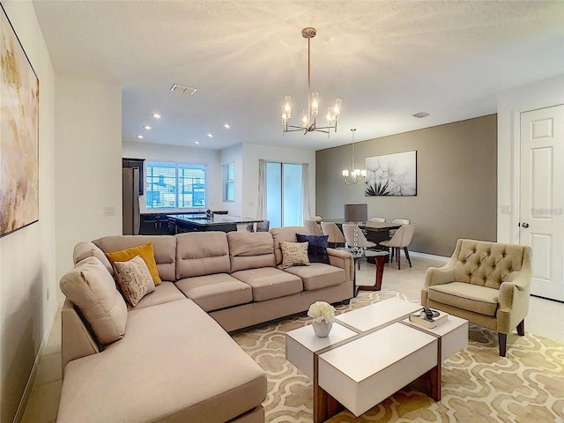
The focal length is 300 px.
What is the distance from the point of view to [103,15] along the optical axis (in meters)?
2.41

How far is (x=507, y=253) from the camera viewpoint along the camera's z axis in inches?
117

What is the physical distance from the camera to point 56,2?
227 centimetres

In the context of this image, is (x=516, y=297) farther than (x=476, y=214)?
No

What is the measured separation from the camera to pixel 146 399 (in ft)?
4.08

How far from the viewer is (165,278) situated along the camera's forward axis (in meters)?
2.96

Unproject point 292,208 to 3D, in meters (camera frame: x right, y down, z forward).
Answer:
(0.31, -0.09, 9.13)

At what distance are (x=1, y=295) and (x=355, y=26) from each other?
3127 millimetres

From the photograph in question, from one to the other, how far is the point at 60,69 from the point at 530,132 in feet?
19.4

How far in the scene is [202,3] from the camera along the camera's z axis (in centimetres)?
226

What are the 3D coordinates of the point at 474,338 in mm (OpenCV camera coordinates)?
(1820, 1203, 2807)

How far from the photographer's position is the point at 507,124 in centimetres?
412

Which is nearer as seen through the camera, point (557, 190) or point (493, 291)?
point (493, 291)

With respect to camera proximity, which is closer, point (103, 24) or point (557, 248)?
point (103, 24)

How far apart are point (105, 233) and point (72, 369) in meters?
2.76

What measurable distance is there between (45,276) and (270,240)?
231 cm

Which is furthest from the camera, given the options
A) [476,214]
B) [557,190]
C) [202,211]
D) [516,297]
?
[202,211]

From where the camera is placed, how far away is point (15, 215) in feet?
5.69

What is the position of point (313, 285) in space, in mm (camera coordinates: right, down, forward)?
(338, 805, 3211)

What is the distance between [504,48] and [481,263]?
86.1 inches

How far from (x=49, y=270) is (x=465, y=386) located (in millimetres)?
3938

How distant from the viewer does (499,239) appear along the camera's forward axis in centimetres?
427

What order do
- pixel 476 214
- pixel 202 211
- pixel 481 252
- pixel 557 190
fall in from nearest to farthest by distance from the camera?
pixel 481 252, pixel 557 190, pixel 476 214, pixel 202 211
